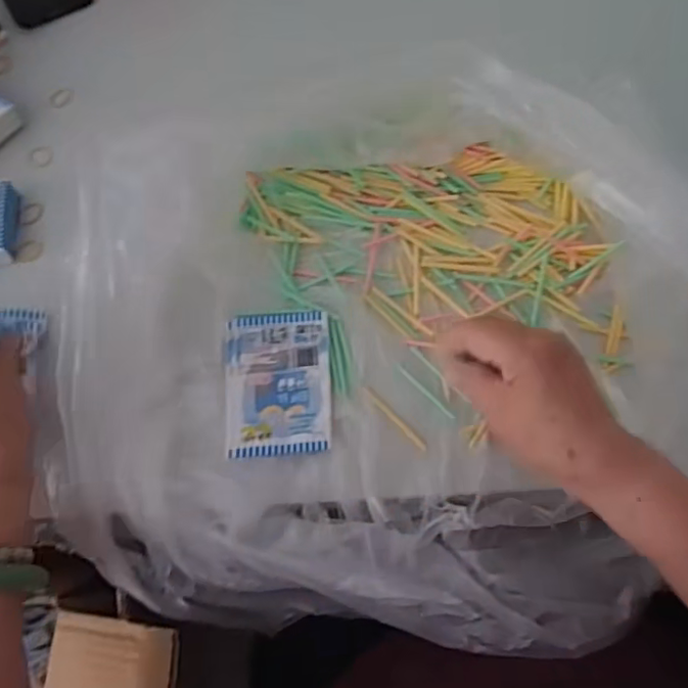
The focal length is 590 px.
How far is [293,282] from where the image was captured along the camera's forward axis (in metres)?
0.470

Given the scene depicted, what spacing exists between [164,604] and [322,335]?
21.7 cm

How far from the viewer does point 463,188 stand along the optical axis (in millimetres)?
479

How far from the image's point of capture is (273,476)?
428 millimetres

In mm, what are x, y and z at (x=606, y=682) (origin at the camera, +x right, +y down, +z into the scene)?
(178, 227, 400)

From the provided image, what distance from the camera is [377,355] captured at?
44.7 cm

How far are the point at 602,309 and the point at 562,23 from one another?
513 millimetres

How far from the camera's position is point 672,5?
2.149 feet

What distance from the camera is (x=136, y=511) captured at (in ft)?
1.337

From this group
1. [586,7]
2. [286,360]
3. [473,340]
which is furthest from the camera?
[586,7]

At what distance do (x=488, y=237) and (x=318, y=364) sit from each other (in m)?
0.175

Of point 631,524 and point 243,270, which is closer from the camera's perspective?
point 631,524

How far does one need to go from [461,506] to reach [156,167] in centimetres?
32.1

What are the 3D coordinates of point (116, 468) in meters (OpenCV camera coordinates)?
(-0.150, 0.082, 0.420)

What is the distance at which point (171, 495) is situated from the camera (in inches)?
16.36

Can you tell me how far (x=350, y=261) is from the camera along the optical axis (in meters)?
0.481

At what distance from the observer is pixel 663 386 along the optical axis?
40.5 cm

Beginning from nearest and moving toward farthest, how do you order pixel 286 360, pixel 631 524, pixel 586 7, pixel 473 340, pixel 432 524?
1. pixel 631 524
2. pixel 473 340
3. pixel 432 524
4. pixel 286 360
5. pixel 586 7

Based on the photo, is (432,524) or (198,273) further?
(198,273)

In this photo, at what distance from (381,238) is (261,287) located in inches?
4.10

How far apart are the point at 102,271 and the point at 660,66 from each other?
2.295ft

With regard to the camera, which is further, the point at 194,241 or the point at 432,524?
the point at 194,241

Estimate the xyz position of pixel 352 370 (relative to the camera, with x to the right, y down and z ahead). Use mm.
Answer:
(7, 19, 447)
